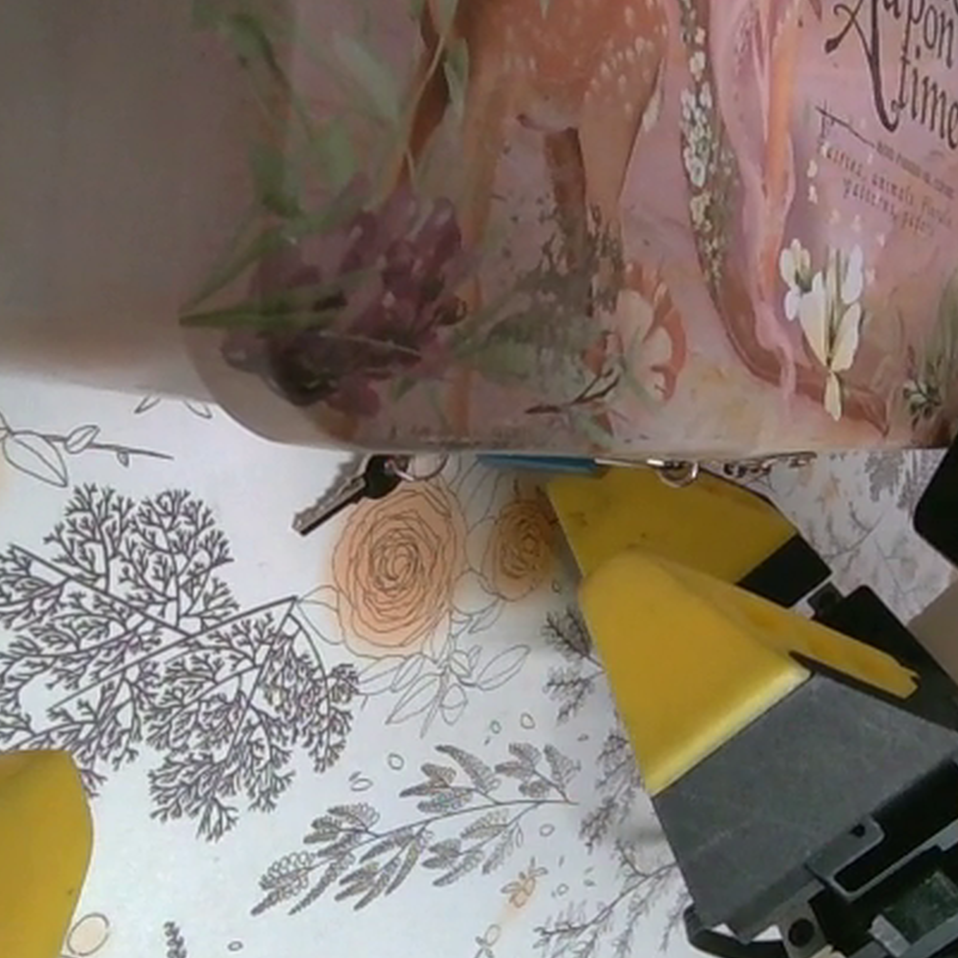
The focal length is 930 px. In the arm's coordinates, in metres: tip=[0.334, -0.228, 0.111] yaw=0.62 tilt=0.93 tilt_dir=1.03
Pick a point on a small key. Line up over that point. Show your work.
Small key: pixel (371, 479)
Spot straight below the gripper: (80, 616)
Offset right in the image: about 0.063 m
Offset up in the image: about 0.015 m
Image right, in the arm's axes = (cos(yaw), sin(yaw)) = (cos(0.62), sin(0.62)) = (0.814, 0.581)
Image up, in the arm's axes = (-sin(yaw), cos(yaw)) = (-0.581, 0.814)
Move = offset right * image right + offset up * image up = 0.063 * (0.814, 0.581) + 0.015 * (-0.581, 0.814) = (0.043, 0.049) m
Target = tip + move = (0.334, -0.228) + (0.043, 0.049) = (0.377, -0.179) m
Length of the move = sqrt(0.043^2 + 0.049^2) = 0.065 m
Lined up before the move (within 0.02 m)? 0.065 >= 0.02, so no
